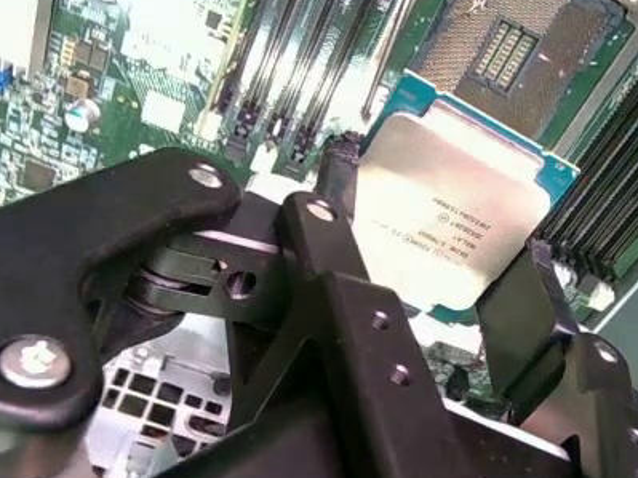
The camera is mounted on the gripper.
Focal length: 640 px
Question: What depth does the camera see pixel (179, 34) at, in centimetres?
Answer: 21.1 cm

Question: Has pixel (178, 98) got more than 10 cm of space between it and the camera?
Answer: yes

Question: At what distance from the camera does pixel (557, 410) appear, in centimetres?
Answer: 10.8 cm

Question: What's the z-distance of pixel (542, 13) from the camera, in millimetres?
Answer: 191 mm

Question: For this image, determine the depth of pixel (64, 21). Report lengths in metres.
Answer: 0.213 m

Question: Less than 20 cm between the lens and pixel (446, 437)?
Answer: yes

